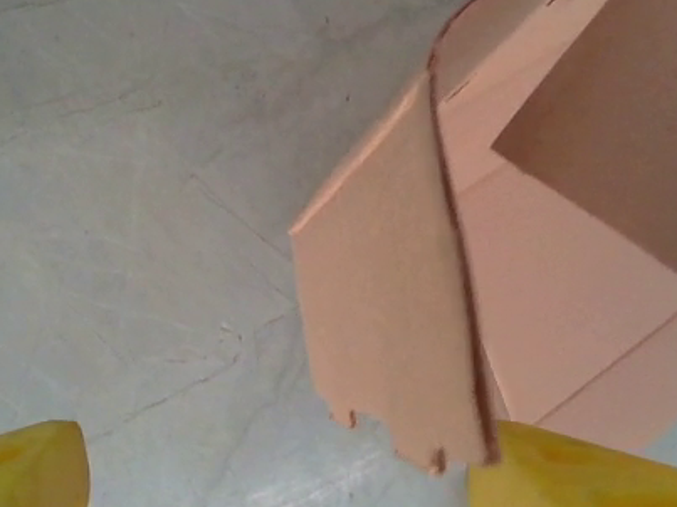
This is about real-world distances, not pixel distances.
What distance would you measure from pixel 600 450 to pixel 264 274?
0.443 feet

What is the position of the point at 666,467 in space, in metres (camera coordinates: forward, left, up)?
(0.080, -0.037, -0.024)

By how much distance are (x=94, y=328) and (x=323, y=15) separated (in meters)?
0.120

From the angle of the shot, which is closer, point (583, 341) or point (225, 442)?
point (225, 442)

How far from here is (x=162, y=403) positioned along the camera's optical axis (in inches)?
7.75

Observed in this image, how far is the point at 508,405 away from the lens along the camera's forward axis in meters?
0.251

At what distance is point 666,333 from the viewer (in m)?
0.282

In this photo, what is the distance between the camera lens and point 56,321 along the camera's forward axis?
182mm

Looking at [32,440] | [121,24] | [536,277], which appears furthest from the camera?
[536,277]

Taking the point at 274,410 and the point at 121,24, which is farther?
the point at 274,410

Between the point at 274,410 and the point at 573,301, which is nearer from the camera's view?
the point at 274,410

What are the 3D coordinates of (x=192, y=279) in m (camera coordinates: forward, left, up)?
(0.197, 0.044, -0.008)

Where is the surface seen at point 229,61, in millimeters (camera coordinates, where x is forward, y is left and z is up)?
(196, 33, 59)

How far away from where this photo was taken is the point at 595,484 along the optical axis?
0.076 meters

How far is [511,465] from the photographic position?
0.083 m

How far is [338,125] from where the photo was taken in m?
0.213

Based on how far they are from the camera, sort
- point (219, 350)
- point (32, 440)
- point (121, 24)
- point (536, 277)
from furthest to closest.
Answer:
point (536, 277)
point (219, 350)
point (121, 24)
point (32, 440)

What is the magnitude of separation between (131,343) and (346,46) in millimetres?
115

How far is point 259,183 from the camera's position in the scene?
0.669 ft

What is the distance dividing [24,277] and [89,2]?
80mm

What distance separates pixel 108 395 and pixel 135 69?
3.76 inches

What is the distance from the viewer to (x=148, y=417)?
19.6 cm

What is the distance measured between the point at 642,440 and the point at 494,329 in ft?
0.292
